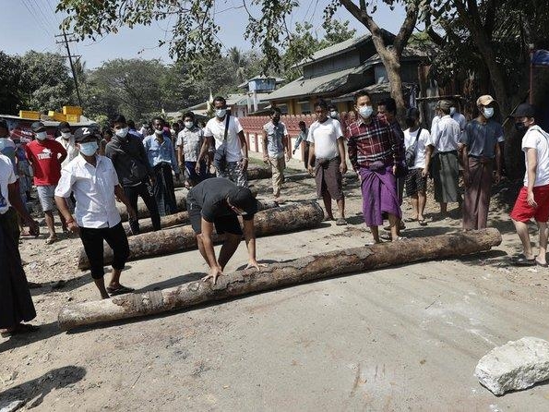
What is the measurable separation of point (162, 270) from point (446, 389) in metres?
3.80

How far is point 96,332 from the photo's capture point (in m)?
4.25

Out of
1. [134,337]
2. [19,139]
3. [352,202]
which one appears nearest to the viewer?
[134,337]

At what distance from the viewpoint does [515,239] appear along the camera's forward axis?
6.29m

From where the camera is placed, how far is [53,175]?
765 cm

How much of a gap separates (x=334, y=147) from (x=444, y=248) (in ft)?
8.02

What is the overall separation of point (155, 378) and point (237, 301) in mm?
1291

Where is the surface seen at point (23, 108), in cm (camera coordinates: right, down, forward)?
(-1388, -538, 2626)

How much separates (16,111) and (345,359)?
1035 inches

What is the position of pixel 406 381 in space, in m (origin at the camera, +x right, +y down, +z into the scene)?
(0.86, 1.14, 3.14)

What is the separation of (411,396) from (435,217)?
5254mm

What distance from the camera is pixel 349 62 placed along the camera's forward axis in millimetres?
25052

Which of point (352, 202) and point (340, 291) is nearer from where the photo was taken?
point (340, 291)

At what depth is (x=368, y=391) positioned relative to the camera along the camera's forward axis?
3.08 m

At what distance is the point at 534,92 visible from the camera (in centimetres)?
816

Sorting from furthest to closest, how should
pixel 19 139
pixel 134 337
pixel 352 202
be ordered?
pixel 19 139
pixel 352 202
pixel 134 337

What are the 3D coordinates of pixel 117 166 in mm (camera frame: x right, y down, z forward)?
(-2225, -556, 6757)

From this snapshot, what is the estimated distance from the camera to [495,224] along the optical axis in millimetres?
7196

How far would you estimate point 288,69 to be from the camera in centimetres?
1195

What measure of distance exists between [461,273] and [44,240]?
21.5 feet

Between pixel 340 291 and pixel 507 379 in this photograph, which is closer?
pixel 507 379

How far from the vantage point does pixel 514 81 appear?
10.4 meters

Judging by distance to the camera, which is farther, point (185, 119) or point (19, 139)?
point (19, 139)
